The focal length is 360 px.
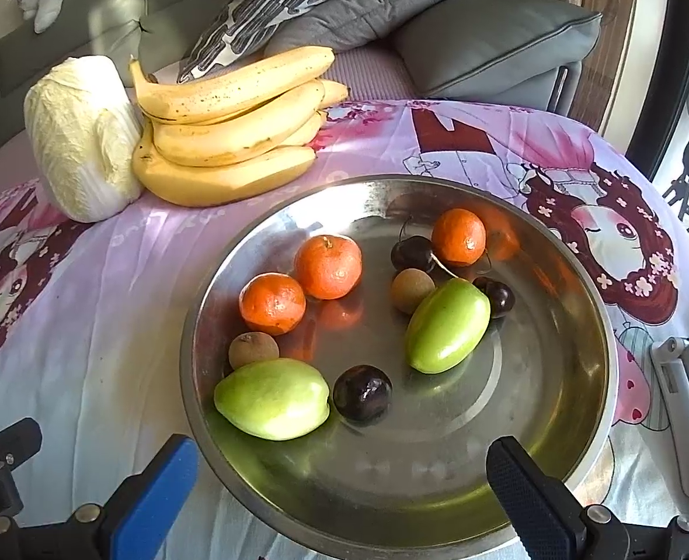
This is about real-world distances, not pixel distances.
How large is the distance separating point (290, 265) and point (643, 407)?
250mm

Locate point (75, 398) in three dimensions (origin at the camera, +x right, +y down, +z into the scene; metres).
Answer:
(-0.183, 0.072, 0.182)

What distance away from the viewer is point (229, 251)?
212 mm

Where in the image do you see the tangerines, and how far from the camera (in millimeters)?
[329,266], 200 millimeters

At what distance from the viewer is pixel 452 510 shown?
134 millimetres

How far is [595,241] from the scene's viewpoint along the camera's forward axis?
0.778 ft

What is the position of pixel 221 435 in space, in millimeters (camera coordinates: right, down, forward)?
(-56, 69, 144)

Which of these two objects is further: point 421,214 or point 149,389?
point 421,214

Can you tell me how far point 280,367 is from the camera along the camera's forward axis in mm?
160

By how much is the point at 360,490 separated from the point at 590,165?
0.387 m

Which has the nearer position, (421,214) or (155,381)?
(155,381)

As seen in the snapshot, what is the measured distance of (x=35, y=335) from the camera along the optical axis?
0.720 feet

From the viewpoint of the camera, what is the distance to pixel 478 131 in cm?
36.2

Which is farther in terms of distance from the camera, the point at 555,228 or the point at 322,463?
the point at 555,228

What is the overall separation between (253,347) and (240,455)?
0.056m

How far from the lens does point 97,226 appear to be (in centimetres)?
30.4

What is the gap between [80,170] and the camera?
0.241 m

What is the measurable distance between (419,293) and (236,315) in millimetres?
107
